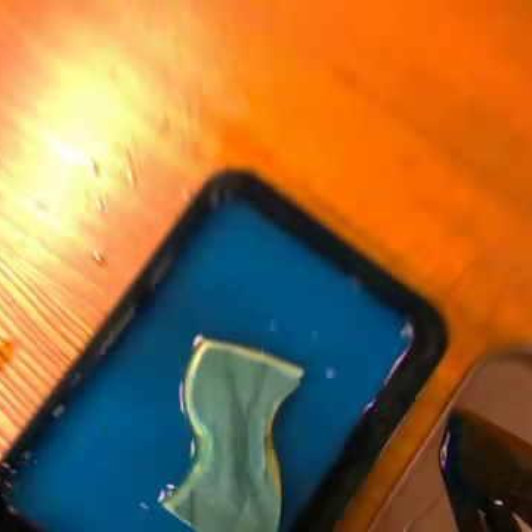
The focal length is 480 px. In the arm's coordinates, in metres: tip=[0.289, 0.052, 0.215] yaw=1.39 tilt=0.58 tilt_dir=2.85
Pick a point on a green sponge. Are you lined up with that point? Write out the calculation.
Green sponge: pixel (232, 429)
Where the gripper would land: (176, 356)
Offset right in the image ~ 0.034 m
Offset up in the image ~ -0.043 m
Image right, in the arm's axes = (cos(yaw), sin(yaw)) = (cos(1.39), sin(1.39)) = (0.180, 0.984)
Image up, in the arm's axes = (-sin(yaw), cos(yaw)) = (-0.984, 0.180)
Move = offset right * image right + offset up * image up = 0.034 * (0.180, 0.984) + (-0.043) * (-0.984, 0.180) = (0.048, 0.026) m
Target = tip + move = (0.289, 0.052) + (0.048, 0.026) = (0.337, 0.078) m
Length of the move = sqrt(0.048**2 + 0.026**2) = 0.055 m
Lined up (within 0.02 m)? 0.055 >= 0.02, so no
